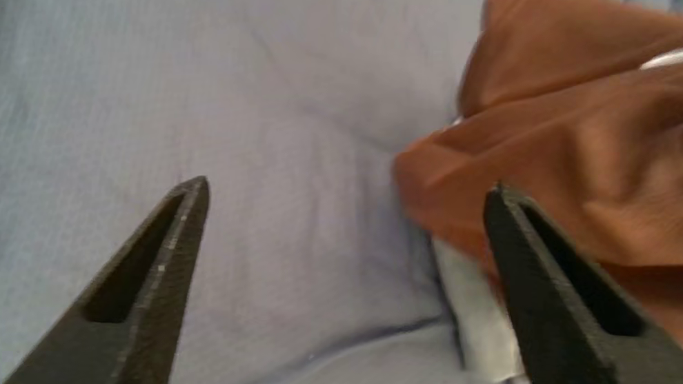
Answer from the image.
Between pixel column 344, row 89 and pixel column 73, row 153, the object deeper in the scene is pixel column 344, row 89.
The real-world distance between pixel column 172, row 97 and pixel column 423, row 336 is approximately 13 inches.
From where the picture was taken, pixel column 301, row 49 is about 20 inches away.
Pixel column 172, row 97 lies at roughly 16 inches from the camera.
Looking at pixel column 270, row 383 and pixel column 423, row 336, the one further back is pixel column 423, row 336.
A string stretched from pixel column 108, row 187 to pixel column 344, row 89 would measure 11 inches.
